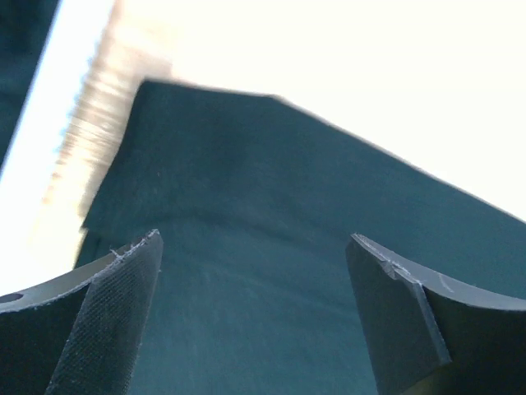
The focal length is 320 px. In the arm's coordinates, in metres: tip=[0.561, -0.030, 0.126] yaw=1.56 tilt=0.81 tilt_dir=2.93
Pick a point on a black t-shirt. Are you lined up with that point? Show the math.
Black t-shirt: pixel (256, 192)
Where the gripper would land if lowered vertically: (230, 210)
Offset right in the image ≈ 0.020 m
Offset up in the image ≈ 0.013 m
Image right, in the arm's axes = (cos(yaw), sin(yaw)) = (cos(1.56), sin(1.56)) = (0.011, 1.000)
Image up, in the arm's axes = (-sin(yaw), cos(yaw)) = (-1.000, 0.011)
Move = offset right · image right + offset up · image up = 0.020 · (0.011, 1.000) + 0.013 · (-1.000, 0.011) = (-0.013, 0.020) m
New position = tip + move = (0.561, -0.030) + (-0.013, 0.020) = (0.548, -0.010) m
Distance to move = √((-0.013)² + 0.020²) = 0.024 m
Lined up (within 0.02 m)? 0.024 ≥ 0.02, so no
